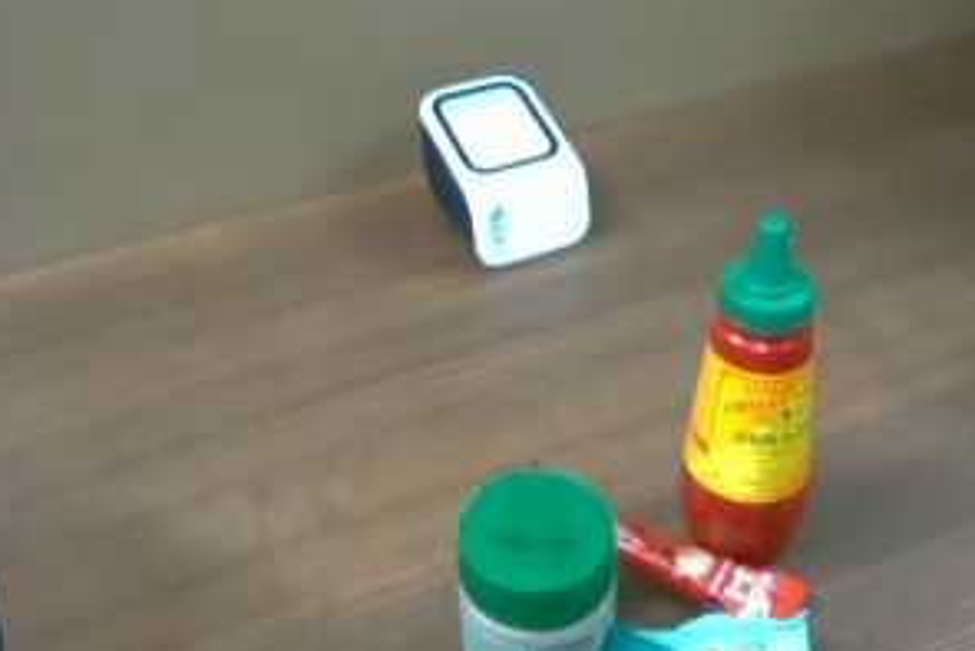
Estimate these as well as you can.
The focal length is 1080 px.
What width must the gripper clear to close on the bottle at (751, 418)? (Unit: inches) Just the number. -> 2.0
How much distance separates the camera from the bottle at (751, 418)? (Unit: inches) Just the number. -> 18.5
